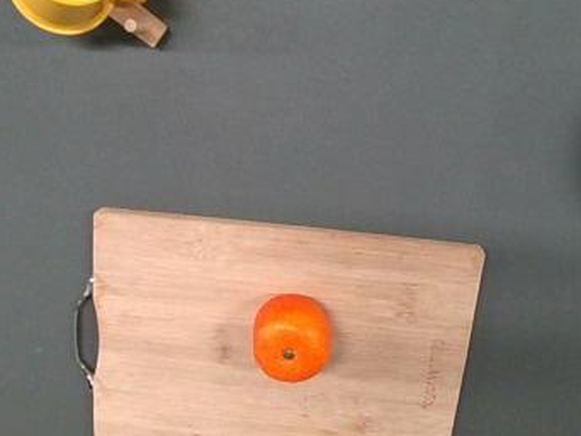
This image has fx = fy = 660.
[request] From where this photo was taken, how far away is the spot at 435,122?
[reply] 53.7 centimeters
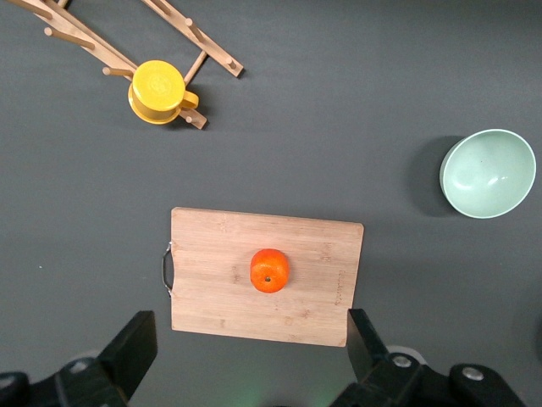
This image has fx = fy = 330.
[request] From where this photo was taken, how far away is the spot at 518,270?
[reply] 57.2 centimeters
